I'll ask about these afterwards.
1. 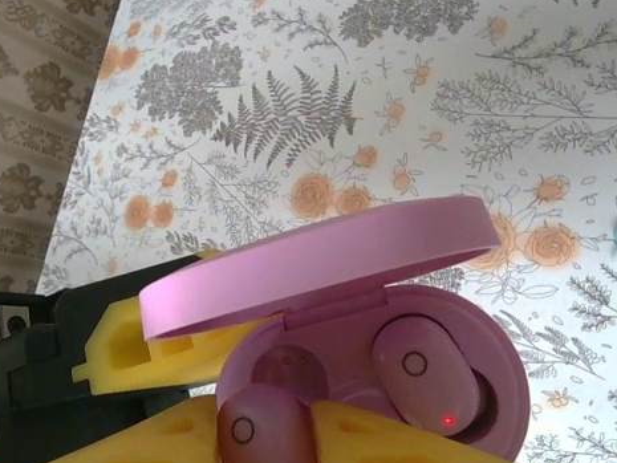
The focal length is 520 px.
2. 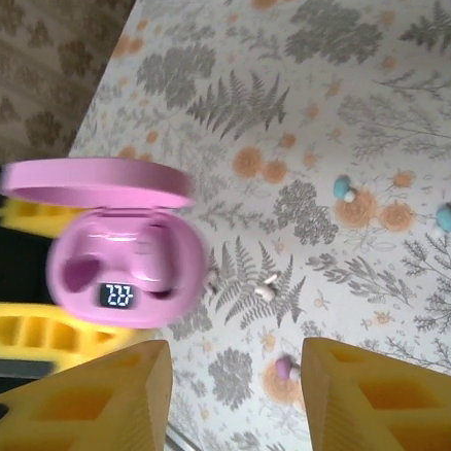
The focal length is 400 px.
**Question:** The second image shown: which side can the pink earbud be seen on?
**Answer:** left

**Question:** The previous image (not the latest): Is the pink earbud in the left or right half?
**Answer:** right

